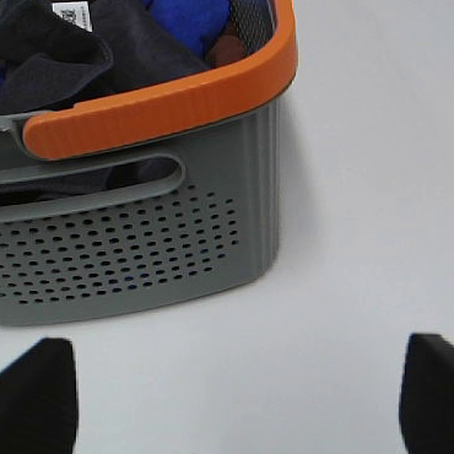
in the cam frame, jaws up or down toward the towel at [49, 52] up
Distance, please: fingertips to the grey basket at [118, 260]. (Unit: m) 0.265
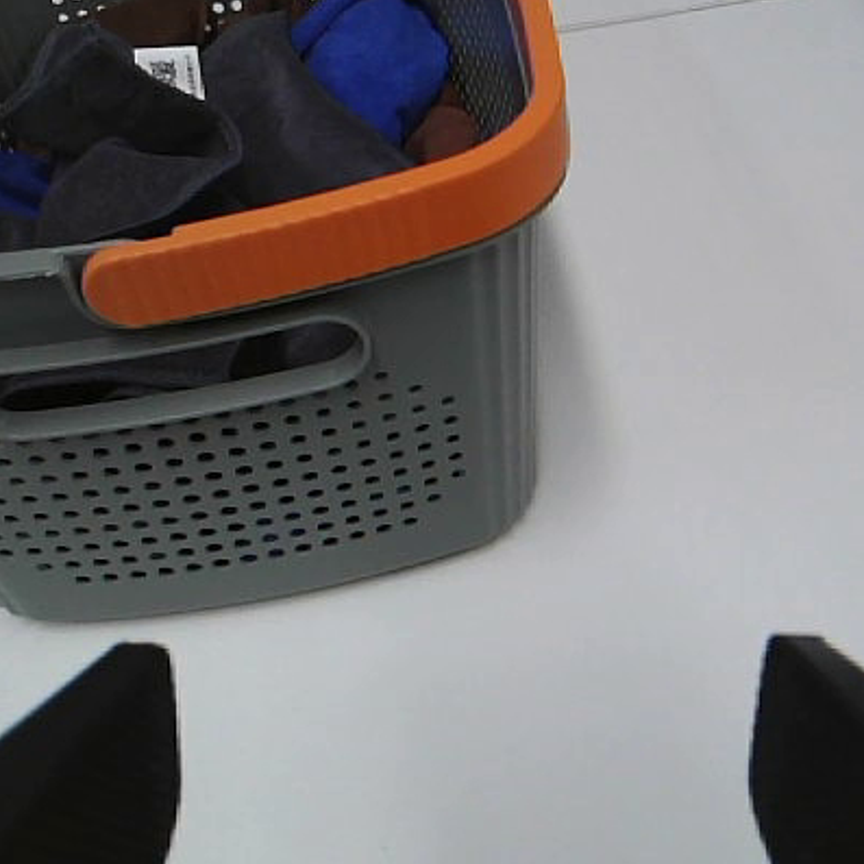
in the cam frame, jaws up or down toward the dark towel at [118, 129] up
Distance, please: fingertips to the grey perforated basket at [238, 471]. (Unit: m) 0.251
